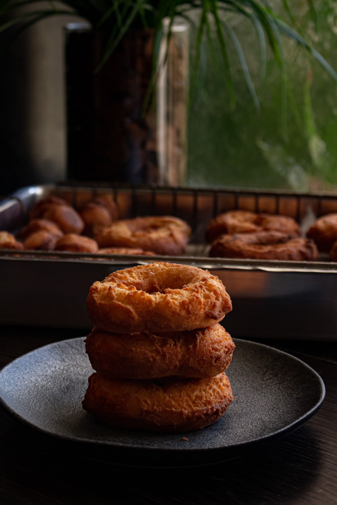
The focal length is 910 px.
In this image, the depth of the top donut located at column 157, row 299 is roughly 52 centimetres.
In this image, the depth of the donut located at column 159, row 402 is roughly 52 centimetres.
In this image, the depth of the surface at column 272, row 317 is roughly 69 centimetres.
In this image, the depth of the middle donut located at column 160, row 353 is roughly 52 centimetres.
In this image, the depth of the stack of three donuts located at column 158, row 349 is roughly 52 centimetres.
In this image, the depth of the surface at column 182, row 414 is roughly 52 centimetres.
